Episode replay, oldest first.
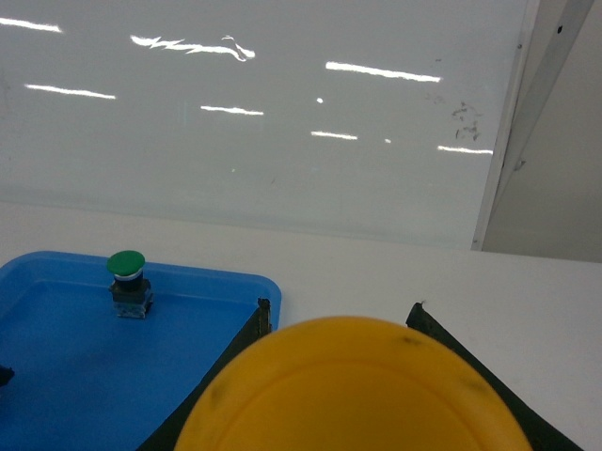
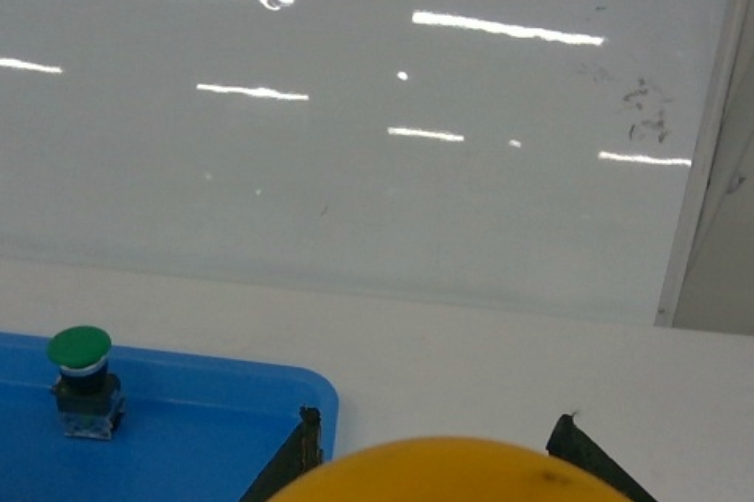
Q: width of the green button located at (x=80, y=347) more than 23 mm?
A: yes
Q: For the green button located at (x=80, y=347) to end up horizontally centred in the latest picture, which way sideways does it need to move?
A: right
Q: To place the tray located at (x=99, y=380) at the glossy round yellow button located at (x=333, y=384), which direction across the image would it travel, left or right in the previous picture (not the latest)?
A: right
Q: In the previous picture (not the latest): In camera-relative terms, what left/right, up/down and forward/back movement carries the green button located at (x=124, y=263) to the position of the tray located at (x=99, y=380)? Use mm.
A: left: 11 mm; down: 113 mm; back: 28 mm
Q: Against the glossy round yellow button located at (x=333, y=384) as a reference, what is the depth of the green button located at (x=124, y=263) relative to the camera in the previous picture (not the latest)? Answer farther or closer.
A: farther
